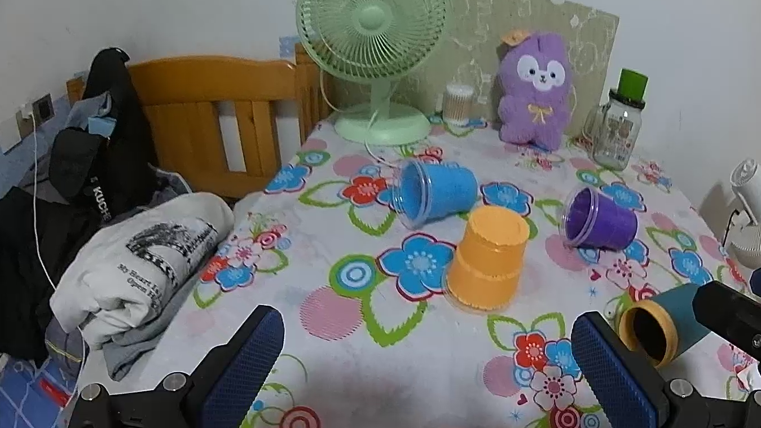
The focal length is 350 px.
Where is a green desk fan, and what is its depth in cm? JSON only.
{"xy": [373, 5], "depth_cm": 39.3}
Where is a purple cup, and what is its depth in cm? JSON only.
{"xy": [592, 221], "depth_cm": 34.9}
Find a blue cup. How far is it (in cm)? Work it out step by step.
Pixel: (426, 190)
Endpoints: (425, 163), (443, 217)
Apparent size = √((443 − 425)² + (217 − 163)²) = 57 px
Real size ≈ 6.4 cm
Distance = focal length × real size ÷ apparent size = 350 × 6.4 ÷ 57 = 39.3 cm
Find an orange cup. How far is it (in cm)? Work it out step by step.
Pixel: (485, 267)
Endpoints: (475, 308), (500, 207)
Apparent size = √((500 − 475)² + (308 − 207)²) = 104 px
Real size ≈ 9.0 cm
Distance = focal length × real size ÷ apparent size = 350 × 9.0 ÷ 104 = 30.3 cm
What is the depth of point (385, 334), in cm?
27.5
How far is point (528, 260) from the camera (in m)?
0.364
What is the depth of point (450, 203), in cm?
38.4
